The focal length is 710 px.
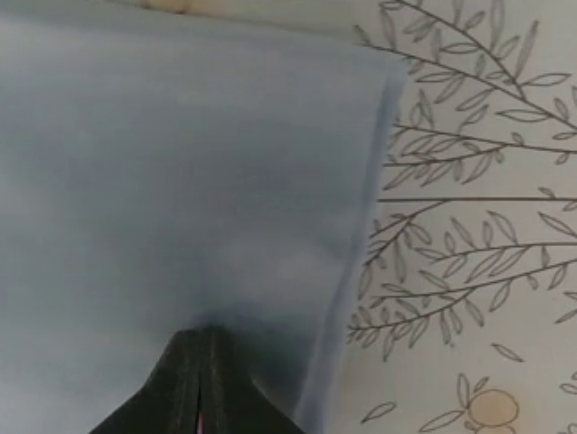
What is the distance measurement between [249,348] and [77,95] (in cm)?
6.4

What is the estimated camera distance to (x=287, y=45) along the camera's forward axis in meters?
0.132

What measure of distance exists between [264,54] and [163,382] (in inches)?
2.49

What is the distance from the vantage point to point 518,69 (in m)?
0.132

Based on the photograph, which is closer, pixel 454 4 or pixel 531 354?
pixel 454 4

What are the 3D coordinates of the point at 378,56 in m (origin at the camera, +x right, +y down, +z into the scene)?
(0.016, -0.029, 0.132)

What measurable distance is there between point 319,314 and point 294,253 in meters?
0.015

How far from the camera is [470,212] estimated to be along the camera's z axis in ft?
0.465

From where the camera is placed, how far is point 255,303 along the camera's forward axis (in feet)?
0.486

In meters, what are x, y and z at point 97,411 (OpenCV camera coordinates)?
(-0.045, 0.046, 0.160)

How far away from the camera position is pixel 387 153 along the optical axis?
0.139m

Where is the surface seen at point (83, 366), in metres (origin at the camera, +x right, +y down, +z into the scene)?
(-0.047, 0.034, 0.156)

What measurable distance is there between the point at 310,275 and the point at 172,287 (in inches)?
1.15

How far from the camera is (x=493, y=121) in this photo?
0.445 ft

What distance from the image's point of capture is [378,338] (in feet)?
0.499

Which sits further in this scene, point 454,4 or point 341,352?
point 341,352

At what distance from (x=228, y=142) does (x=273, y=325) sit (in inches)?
1.58

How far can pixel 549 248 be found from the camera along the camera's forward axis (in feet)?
0.469

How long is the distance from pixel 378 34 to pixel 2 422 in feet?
0.403

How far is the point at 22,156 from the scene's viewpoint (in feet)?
0.461
